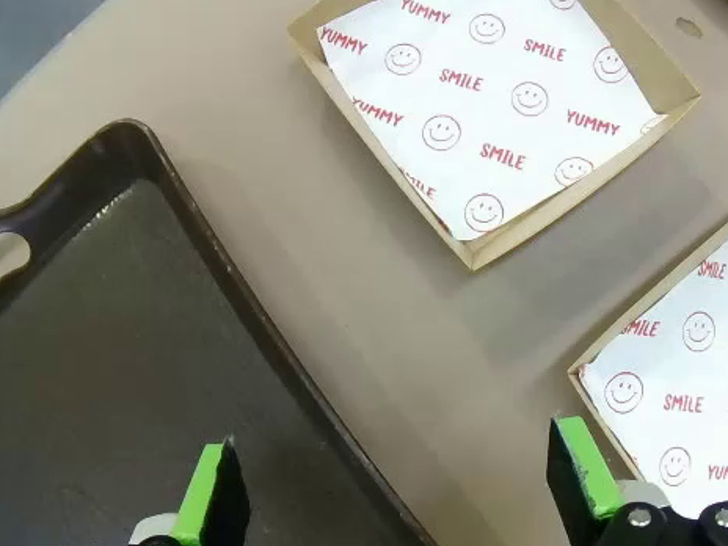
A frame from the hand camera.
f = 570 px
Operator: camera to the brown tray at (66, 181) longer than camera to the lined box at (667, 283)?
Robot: Yep
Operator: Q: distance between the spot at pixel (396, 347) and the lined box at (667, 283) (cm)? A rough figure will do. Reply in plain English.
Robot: Just about 12 centimeters.
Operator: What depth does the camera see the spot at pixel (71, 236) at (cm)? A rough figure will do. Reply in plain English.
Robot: Looks like 28 centimeters.
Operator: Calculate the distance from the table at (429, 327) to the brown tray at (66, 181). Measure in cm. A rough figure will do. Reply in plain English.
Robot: Straight line: 20 centimeters.
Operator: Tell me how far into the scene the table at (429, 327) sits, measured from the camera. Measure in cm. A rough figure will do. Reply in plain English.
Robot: 25 centimeters or so.
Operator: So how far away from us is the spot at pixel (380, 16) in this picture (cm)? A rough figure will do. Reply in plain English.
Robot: It's 27 centimeters away.
